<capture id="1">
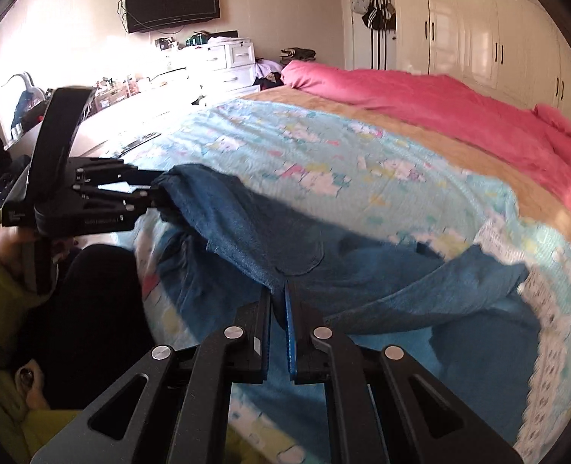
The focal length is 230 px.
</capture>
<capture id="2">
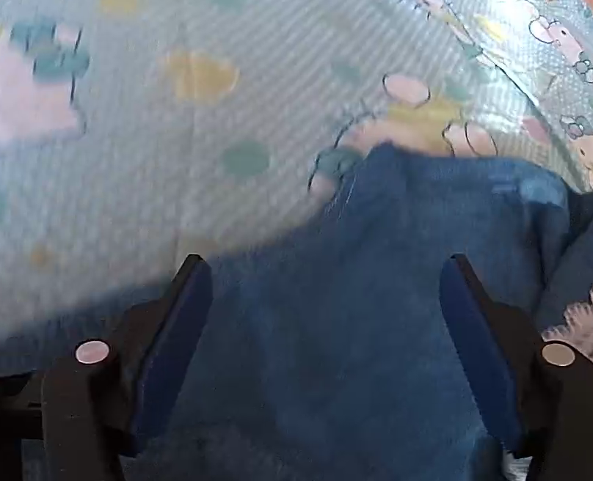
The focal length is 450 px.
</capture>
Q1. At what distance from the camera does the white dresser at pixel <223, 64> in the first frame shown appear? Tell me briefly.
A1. The depth is 130.4 centimeters.

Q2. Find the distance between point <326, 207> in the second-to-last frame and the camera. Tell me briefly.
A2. 30.6 centimeters from the camera.

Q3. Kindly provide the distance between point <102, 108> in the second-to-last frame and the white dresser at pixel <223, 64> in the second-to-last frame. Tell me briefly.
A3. Estimated: 91.1 centimeters.

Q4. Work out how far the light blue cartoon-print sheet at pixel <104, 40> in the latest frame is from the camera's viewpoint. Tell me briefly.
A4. It's roughly 17.6 centimeters from the lens.

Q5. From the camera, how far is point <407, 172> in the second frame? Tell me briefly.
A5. The camera is 19.5 centimeters from point <407, 172> in the second frame.

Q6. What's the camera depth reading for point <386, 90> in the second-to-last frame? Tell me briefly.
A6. 61.9 centimeters.

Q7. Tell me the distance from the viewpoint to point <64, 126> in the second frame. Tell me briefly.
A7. Roughly 15.6 centimeters.

